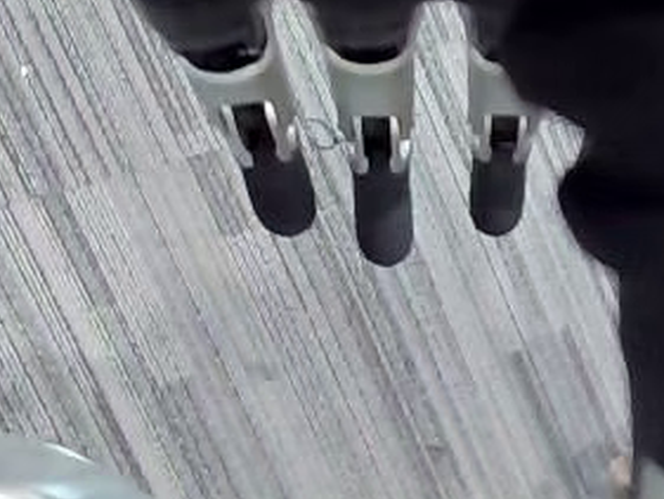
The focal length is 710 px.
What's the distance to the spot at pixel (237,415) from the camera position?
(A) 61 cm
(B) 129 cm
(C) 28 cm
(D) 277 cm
A
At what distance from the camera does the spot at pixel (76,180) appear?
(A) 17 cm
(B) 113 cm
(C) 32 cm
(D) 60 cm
D
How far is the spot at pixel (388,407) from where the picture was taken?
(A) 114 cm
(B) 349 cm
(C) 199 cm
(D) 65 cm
D
